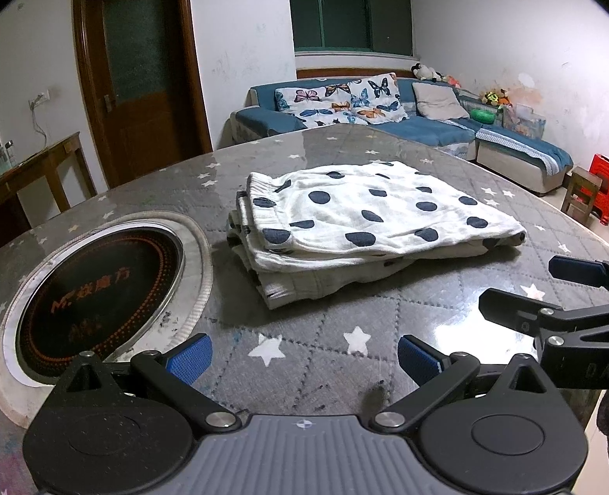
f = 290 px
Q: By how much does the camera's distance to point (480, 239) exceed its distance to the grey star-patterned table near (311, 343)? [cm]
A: 4.1 cm
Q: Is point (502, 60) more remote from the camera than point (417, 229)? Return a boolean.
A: true
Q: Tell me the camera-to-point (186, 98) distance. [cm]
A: 193.7 cm
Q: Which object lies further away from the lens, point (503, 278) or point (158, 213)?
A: point (158, 213)
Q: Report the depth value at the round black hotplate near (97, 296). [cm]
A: 23.4 cm
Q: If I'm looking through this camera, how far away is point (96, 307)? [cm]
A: 22.1 cm
